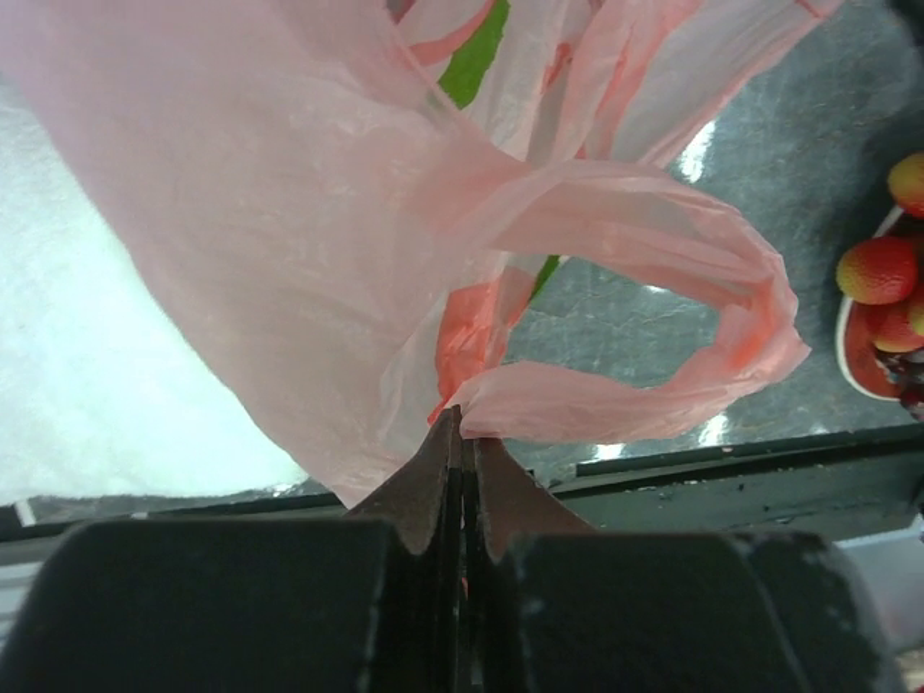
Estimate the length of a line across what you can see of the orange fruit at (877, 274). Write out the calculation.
Physical size: about 3.7 cm
Edge pixels: (877, 238), (877, 303)
Size in the image = 303 - 238 = 65 px
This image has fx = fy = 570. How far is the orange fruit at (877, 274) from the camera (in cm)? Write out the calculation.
Distance = focal length * physical size / size in the image = 570 * 3.7 / 65 = 32.4 cm
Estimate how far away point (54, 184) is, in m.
0.195
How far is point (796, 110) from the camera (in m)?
0.308
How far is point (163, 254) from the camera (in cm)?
21.1
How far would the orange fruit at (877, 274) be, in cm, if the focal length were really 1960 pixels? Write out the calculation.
Distance = focal length * physical size / size in the image = 1960 * 3.7 / 65 = 111.6 cm
